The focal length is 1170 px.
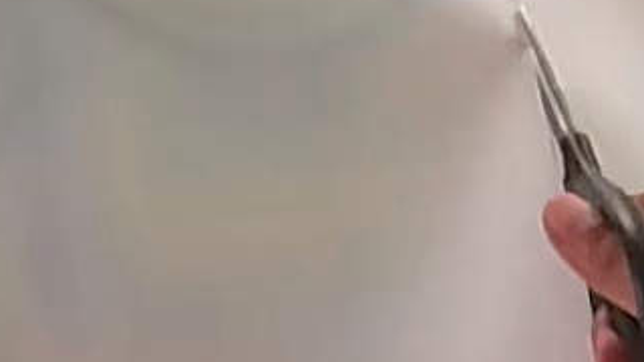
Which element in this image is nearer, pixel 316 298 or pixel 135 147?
pixel 316 298

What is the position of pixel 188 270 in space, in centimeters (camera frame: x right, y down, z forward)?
(-4.9, 3.3, 43.9)

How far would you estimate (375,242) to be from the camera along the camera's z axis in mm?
415

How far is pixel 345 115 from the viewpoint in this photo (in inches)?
17.62

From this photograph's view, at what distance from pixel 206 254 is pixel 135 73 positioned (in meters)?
0.088

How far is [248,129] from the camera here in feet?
1.509

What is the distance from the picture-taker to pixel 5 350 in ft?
1.454

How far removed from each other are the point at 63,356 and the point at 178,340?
0.146ft

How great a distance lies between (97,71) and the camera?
0.485 m

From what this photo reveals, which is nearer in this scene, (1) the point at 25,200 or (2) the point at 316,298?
(2) the point at 316,298

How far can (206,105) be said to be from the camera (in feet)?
1.536

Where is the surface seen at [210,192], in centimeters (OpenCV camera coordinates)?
(-4.2, 0.4, 45.0)

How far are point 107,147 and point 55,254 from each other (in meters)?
0.046

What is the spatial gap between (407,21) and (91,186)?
13.8 cm

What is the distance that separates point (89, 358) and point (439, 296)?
0.134 metres

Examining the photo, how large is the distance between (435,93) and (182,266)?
114mm

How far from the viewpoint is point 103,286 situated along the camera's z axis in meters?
0.447

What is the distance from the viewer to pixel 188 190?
0.454 m

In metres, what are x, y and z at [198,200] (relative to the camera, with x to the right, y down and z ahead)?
(-0.047, 0.007, 0.451)

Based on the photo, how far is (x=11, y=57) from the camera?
1.626 ft

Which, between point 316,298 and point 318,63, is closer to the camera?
point 316,298
